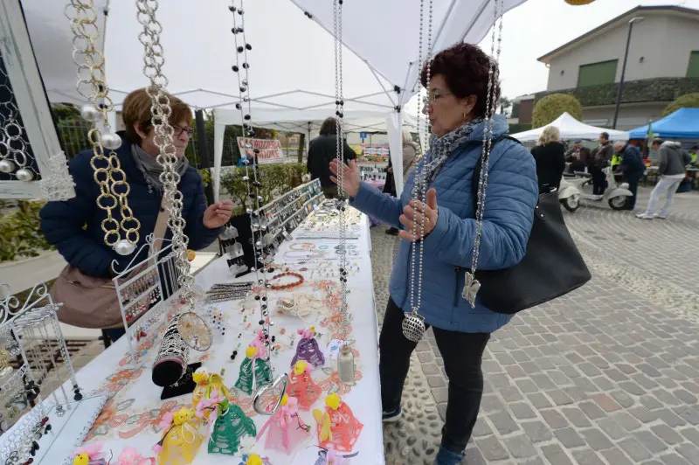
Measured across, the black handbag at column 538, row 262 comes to 36.7 centimetres.
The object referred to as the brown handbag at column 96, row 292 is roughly 41.3 centimetres long.
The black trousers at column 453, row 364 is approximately 41.0 centimetres in width.
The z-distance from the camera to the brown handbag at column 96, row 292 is 116.2 centimetres.
